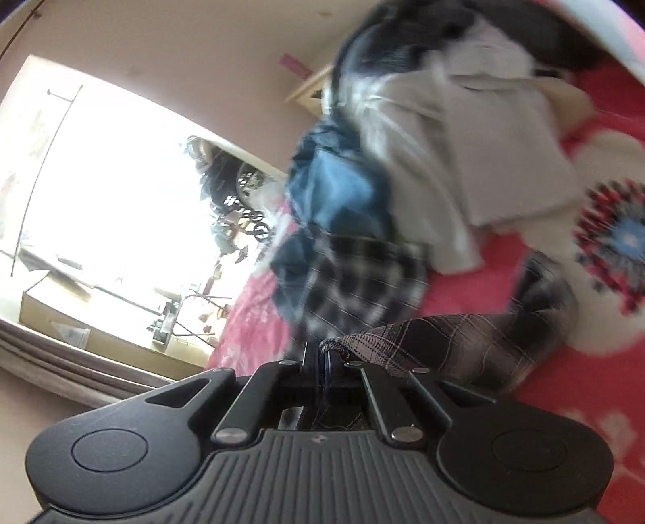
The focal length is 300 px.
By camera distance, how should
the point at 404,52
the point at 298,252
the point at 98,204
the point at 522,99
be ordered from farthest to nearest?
the point at 98,204, the point at 298,252, the point at 404,52, the point at 522,99

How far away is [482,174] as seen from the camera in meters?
0.241

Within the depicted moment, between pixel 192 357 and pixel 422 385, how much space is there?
7.781 ft

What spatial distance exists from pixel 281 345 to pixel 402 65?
1.557 feet

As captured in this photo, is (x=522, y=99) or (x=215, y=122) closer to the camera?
(x=522, y=99)

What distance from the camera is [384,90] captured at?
10.95 inches

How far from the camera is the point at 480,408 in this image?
60mm

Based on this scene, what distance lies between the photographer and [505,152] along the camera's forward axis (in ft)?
0.736

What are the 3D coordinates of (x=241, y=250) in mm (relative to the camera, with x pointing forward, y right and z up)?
(2413, -650, 201)

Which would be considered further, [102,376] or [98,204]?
[98,204]

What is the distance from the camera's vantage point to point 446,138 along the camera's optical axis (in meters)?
0.251

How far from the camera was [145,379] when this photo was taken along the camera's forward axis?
1.544 metres

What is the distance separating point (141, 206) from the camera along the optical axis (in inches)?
89.96

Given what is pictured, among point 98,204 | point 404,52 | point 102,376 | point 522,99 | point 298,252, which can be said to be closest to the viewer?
point 522,99

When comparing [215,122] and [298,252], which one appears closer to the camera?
[298,252]

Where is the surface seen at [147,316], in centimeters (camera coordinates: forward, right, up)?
(225.8, -149.2, -36.0)

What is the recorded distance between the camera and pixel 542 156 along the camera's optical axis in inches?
8.05

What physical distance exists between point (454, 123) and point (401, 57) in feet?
0.359

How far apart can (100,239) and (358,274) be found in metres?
2.815

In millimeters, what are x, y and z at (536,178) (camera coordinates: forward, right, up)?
(214, 200, 89)

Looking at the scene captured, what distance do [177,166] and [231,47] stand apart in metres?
1.280

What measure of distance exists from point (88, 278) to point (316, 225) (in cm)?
251.6

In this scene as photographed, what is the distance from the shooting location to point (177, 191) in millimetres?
2325
